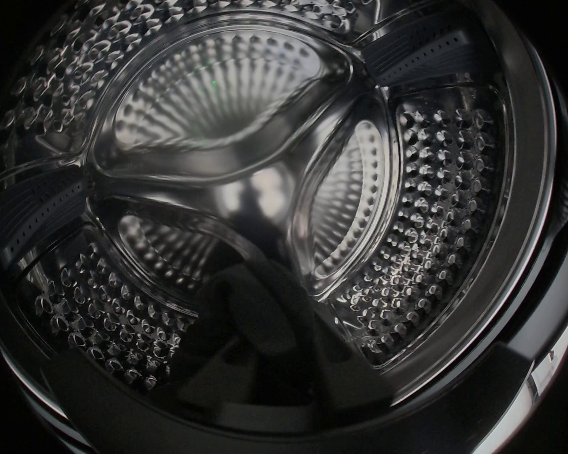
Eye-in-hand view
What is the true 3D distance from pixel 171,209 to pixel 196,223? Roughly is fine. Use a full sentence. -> The actual distance between pixel 171,209 and pixel 196,223 is close to 4 cm.
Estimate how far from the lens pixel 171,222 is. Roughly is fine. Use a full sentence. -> The z-distance from the camera to pixel 171,222 is 17 cm.
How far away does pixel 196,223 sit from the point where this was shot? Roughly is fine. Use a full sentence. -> Along the camera's viewing axis, pixel 196,223 is 16 cm out.
